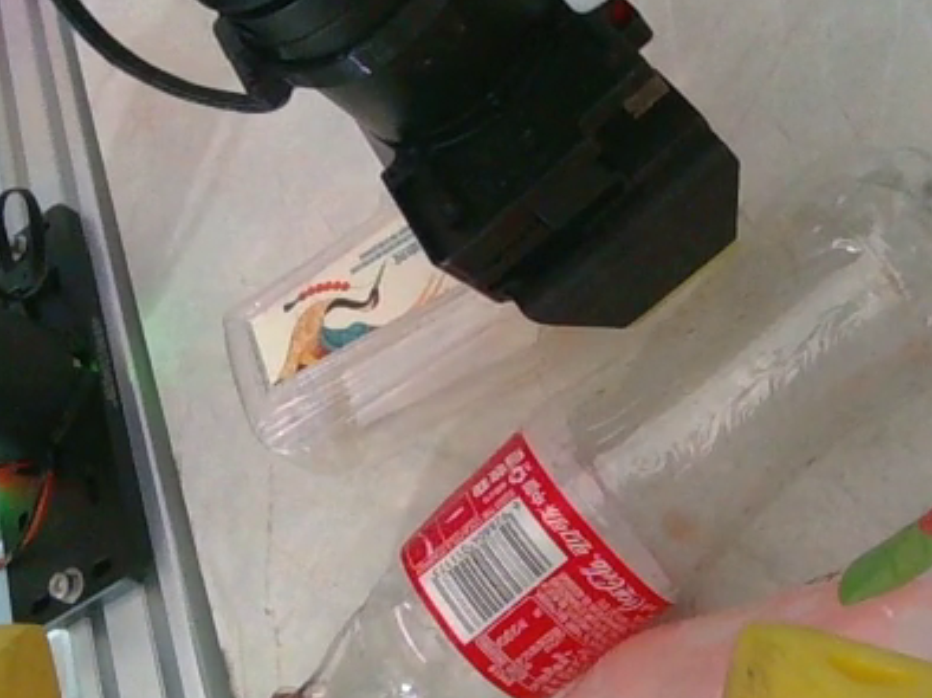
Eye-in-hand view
**Question:** If the picture were rotated 270 degrees clockwise, would the red label at (x=521, y=583) appear below or above the bottle at (x=864, y=292)?
**Answer:** below

**Question:** Which is safer from a crop that removes the bottom part of the photo, the bottle at (x=864, y=292) or the red label at (x=521, y=583)?
**Answer:** the bottle

**Question:** Suppose the picture is mirrored left-to-right. Is the bottle at (x=864, y=292) then to the right or left of the red label at (x=521, y=583)?
**Answer:** left

